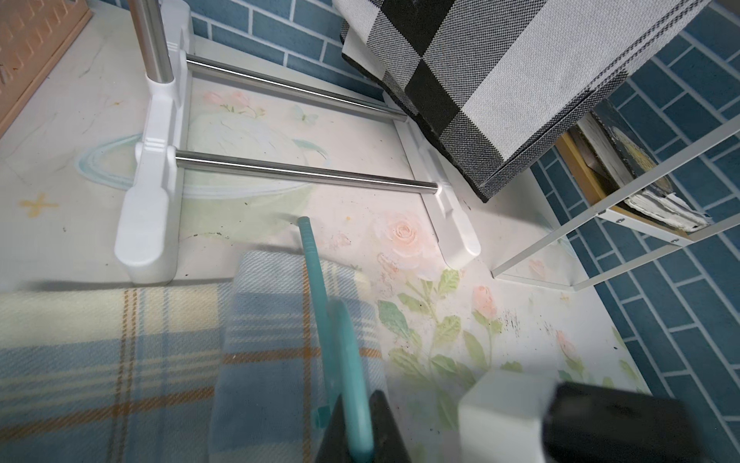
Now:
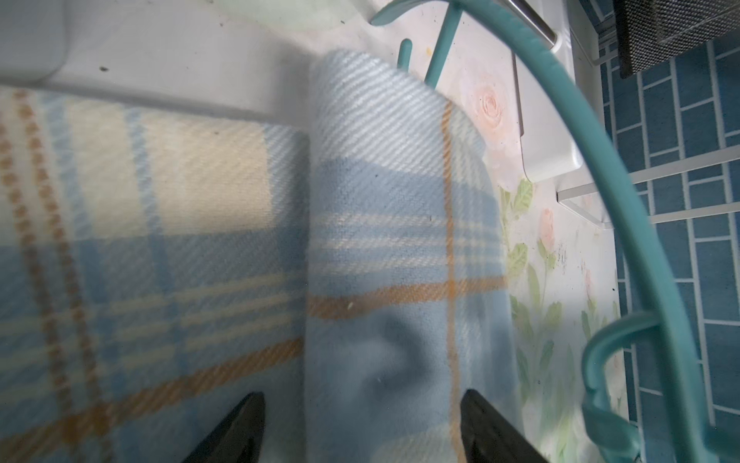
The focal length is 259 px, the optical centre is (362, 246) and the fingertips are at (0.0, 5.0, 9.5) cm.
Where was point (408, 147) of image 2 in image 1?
[279, 282]
